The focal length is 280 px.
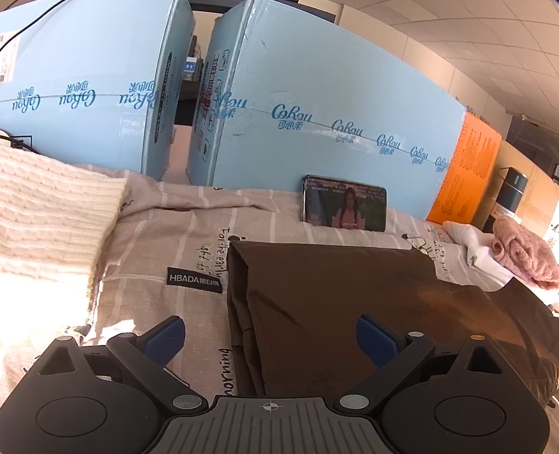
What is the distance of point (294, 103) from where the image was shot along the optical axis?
322mm

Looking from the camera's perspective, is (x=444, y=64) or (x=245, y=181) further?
(x=444, y=64)

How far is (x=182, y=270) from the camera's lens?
214 mm

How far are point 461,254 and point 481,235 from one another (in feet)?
0.48

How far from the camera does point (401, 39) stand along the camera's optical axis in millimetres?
3474

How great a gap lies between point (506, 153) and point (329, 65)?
23.35 inches

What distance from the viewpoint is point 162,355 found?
3.98 inches

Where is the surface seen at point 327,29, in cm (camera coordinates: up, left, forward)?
(24.5, -6.0, 28.6)

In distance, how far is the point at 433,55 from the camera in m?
3.66

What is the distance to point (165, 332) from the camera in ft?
0.35

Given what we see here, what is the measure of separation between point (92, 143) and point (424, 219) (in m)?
0.61

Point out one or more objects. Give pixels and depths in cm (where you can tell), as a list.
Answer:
- dark brown garment (347,292)
- striped beige sheet (194,231): 27.2 cm
- cream knit sweater (31,212): 17.7 cm
- phone (345,208): 40.6 cm

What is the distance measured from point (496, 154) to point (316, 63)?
1.871ft

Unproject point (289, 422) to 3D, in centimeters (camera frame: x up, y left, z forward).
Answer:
(-4.2, -0.3, 5.1)

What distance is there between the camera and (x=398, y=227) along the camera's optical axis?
0.46 meters

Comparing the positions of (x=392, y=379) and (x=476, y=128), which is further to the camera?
(x=476, y=128)

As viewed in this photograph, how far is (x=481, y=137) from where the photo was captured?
53.8 centimetres

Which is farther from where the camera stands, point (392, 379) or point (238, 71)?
point (238, 71)
